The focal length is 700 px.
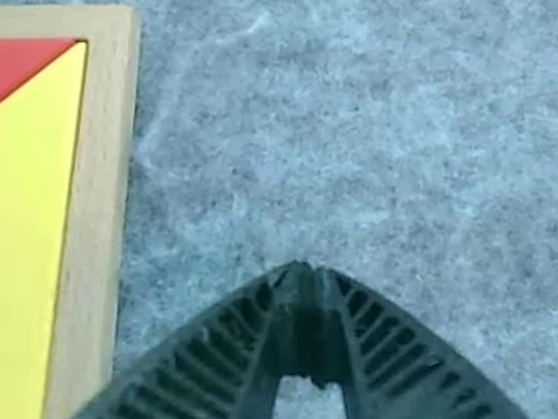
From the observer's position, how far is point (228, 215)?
0.531ft

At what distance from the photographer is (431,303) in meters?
0.153

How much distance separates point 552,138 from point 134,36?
0.103m

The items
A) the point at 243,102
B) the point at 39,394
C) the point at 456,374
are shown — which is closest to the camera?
the point at 456,374

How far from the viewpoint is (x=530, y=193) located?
0.158 m

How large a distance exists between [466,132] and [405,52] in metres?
0.026

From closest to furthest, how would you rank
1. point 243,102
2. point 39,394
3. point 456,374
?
point 456,374, point 39,394, point 243,102

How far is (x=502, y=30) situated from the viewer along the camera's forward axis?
17.2cm

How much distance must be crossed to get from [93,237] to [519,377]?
9.4 centimetres

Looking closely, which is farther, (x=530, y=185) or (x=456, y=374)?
(x=530, y=185)

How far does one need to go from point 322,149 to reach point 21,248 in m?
0.067

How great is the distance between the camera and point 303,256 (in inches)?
6.20

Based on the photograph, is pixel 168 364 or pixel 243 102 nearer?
pixel 168 364

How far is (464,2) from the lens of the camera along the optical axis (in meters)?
0.175

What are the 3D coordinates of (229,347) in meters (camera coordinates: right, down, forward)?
(-0.007, 0.019, 0.104)

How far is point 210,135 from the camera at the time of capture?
16.8 centimetres

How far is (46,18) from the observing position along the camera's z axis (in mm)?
172

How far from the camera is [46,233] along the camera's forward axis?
156mm

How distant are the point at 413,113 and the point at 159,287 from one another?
0.230 feet

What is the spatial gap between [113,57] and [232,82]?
0.028 m

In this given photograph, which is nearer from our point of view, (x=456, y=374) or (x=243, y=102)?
(x=456, y=374)

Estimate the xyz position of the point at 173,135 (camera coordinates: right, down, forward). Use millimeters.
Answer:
(-25, -17, 168)

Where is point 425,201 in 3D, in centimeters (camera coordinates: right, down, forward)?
(3.3, -0.2, 15.9)
